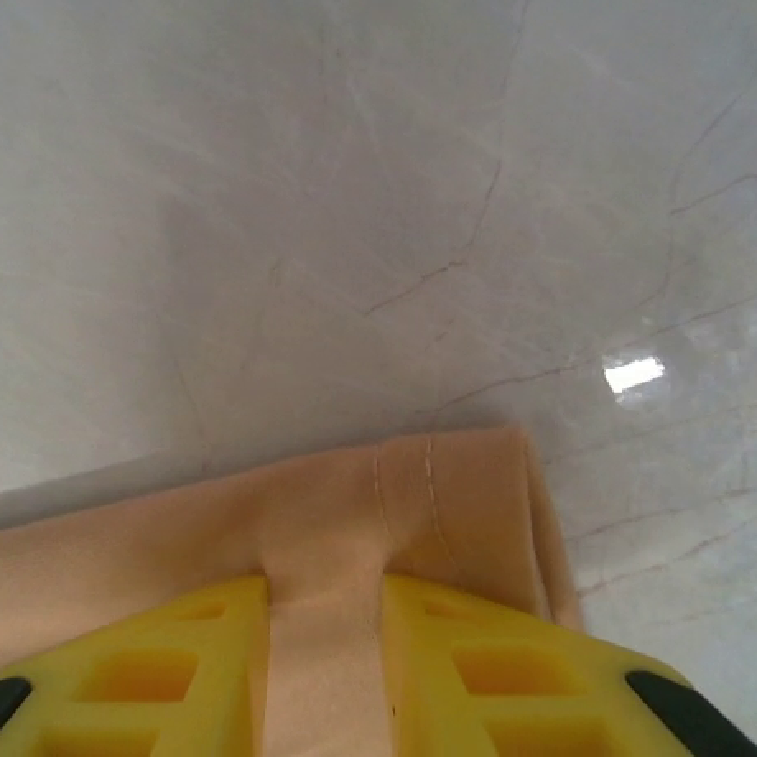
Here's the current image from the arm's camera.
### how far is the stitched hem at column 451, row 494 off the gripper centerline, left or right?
0.6in to the right, roughly.

